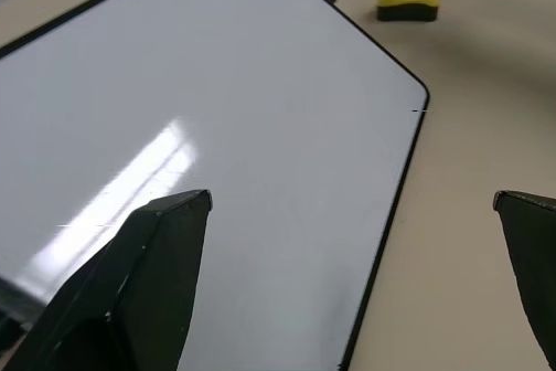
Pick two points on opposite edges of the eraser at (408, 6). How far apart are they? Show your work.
Real size: about 6.5 cm
Endpoints: (376, 6), (438, 6)
Apparent size = 438 - 376 = 62 px
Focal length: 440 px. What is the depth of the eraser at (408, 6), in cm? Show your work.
Depth = focal length * real size / apparent size = 440 * 6.5 / 62 = 46.1 cm
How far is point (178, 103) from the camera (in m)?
0.214
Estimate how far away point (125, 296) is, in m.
0.061
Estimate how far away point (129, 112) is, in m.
0.196
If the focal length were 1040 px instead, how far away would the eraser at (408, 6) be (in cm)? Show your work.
Depth = focal length * real size / apparent size = 1040 * 6.5 / 62 = 109.0 cm
